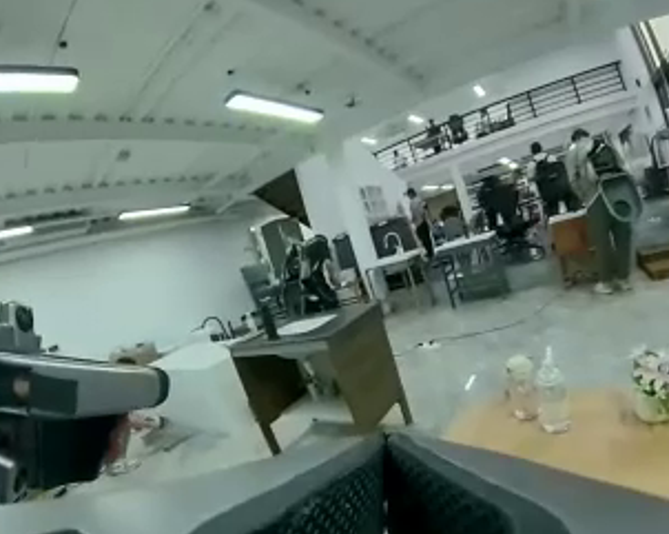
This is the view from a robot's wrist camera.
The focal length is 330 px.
1. Estimate the camera's range to the spot at [147, 477].
The depth at the spot at [147, 477] is 7ft.
2. Relative to the camera, is the spot at [541, 284] nearer than the spot at [632, 302]? Reply YES or NO.
NO
3. how far away is the spot at [362, 240] from the camera in this shot
The estimated depth of the spot at [362, 240] from the camera is 16ft.
4. Let me know whether the spot at [364, 353] is farther from the camera than 9ft. Reply YES or NO.
NO
5. Depth to the spot at [512, 430], please.
Along the camera's viewing axis, the spot at [512, 430] is 3ft out.
